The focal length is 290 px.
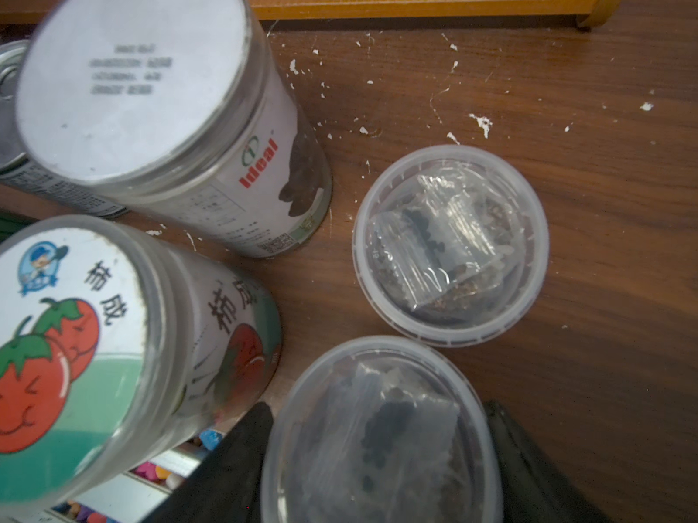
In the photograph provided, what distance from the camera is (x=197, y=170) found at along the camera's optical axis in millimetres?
97

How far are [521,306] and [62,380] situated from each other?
14.3cm

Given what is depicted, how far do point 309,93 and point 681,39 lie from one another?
9.21 inches

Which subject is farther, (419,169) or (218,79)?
(419,169)

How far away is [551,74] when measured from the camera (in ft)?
0.563

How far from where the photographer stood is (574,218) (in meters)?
0.153

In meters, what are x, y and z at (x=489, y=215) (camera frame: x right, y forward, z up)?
(0.052, 0.103, 0.016)

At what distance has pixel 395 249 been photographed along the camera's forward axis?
109 millimetres

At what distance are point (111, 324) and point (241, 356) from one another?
0.163 ft

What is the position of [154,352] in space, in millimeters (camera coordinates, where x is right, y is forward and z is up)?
(-58, 95, -26)

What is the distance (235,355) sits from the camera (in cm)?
13.0

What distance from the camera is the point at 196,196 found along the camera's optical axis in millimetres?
106

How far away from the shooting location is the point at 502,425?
8.0cm

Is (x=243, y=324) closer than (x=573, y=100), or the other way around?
(x=243, y=324)

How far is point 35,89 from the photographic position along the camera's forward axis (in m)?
0.106

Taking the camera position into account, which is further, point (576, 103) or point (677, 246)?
point (576, 103)

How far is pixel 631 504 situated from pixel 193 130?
22.4 centimetres

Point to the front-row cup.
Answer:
[382,453]
